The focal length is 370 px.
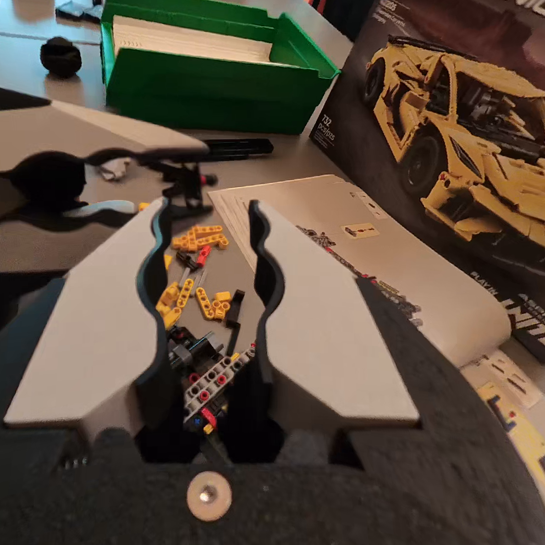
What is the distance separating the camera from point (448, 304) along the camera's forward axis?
1.253ft

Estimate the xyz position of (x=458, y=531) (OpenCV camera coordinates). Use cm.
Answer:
(2.3, 3.4, 5.7)

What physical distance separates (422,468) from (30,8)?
0.830 m

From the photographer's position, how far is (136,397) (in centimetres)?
6.7

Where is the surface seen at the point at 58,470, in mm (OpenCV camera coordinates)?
(-34, 30, 55)

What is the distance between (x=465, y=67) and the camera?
14.85 inches

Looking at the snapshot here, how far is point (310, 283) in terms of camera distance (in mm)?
96

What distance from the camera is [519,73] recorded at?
1.143ft

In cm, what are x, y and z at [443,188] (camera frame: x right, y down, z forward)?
(17.5, -9.5, 42.6)

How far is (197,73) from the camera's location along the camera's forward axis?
40.6 cm

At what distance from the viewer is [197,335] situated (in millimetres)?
301

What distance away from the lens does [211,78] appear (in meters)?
0.420

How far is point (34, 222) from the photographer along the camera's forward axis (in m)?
0.142
